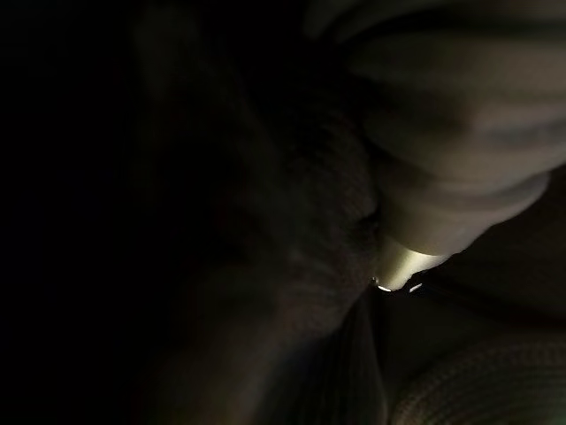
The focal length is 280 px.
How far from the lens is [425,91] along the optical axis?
0.177 ft

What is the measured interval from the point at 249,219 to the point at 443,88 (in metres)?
0.04

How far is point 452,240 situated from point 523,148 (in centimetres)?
2.4

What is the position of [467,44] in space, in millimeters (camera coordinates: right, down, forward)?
(30, -31, 46)

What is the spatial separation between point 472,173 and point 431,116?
0.052ft

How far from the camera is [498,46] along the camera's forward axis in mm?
44

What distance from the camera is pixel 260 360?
0.163 ft

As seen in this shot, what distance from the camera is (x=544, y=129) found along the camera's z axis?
5.3 cm

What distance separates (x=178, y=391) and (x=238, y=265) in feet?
0.07

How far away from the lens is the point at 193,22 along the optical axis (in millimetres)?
53

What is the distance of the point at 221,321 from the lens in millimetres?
44

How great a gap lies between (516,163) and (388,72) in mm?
34

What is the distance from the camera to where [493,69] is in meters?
0.05

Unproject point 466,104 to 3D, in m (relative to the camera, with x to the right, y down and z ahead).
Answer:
(0.034, -0.023, 0.052)

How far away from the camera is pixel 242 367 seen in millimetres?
48

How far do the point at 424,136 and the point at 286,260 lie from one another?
0.04 metres

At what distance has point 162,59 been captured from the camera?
56 mm

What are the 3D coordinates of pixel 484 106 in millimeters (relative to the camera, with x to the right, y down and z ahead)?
(37, -22, 51)
